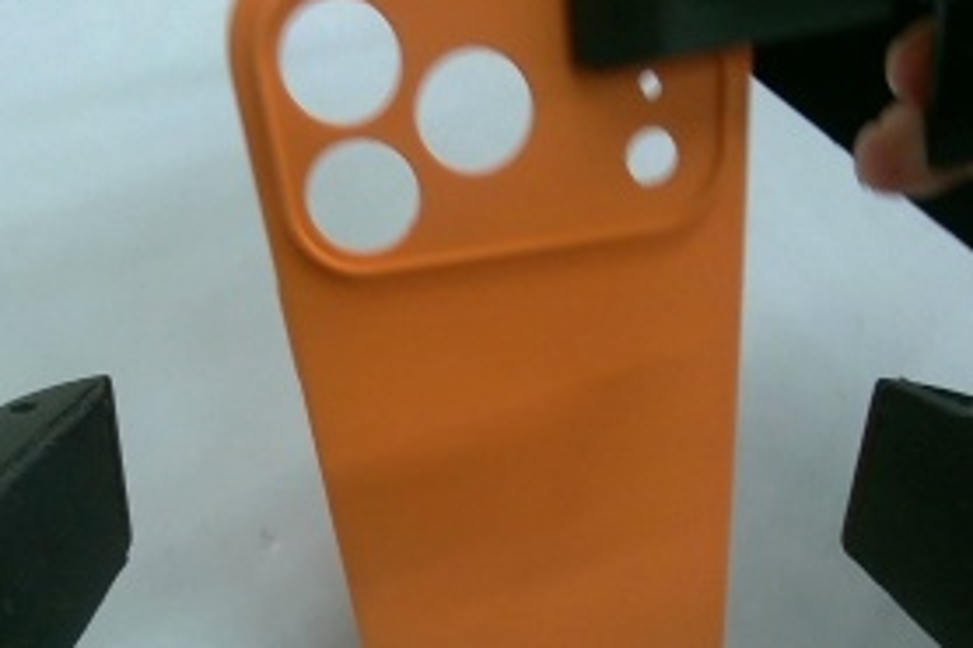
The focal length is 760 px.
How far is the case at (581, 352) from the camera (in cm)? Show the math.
Real size ≈ 7.4 cm
Edge pixels: (295, 352), (736, 352)
Apparent size = 736 − 295 = 441 px
Depth = focal length × real size ÷ apparent size = 760 × 7.4 ÷ 441 = 12.8 cm
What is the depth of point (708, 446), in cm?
13.6
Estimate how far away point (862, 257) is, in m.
0.365
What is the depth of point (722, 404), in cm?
13.3
